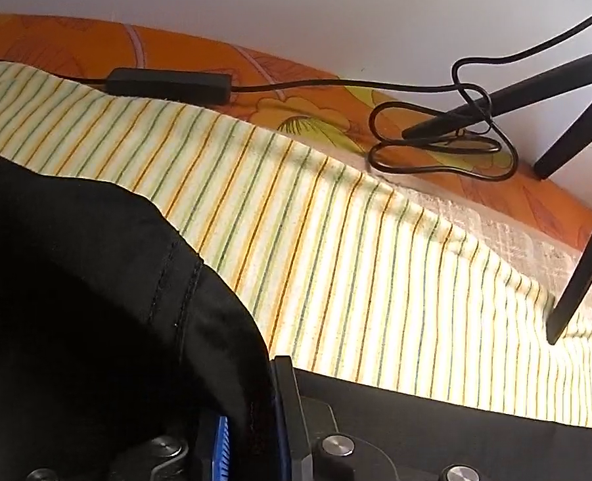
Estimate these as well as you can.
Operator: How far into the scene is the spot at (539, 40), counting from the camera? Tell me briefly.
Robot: The spot at (539, 40) lies at roughly 8.5in from the camera.
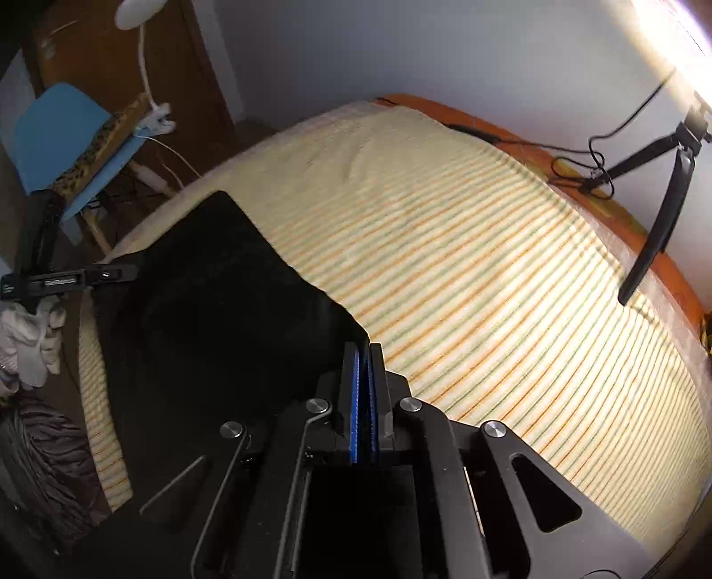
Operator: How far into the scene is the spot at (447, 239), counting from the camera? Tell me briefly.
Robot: The spot at (447, 239) lies at roughly 8.1in from the camera.
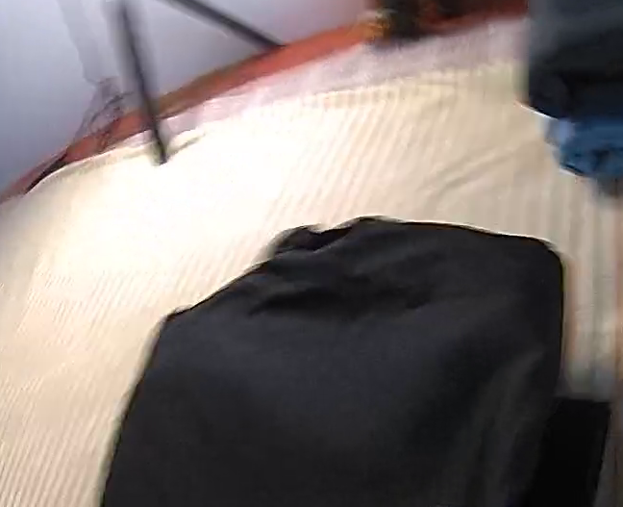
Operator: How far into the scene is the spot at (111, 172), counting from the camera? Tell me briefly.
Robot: The spot at (111, 172) lies at roughly 20.9in from the camera.
